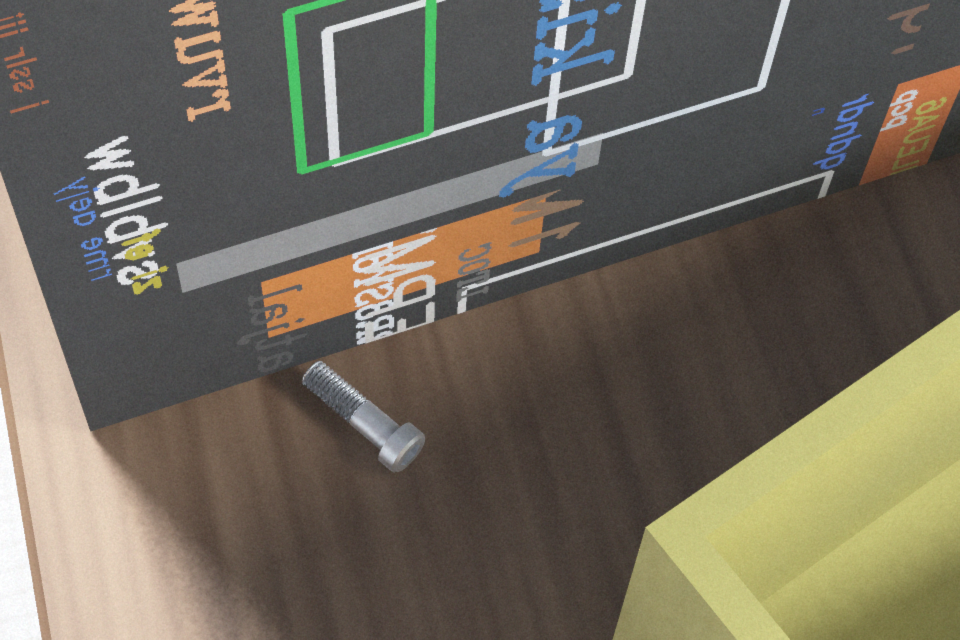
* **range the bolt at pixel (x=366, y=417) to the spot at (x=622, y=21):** 9.6 centimeters
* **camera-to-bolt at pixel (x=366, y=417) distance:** 37.1 centimeters
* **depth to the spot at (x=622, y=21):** 31.9 centimeters
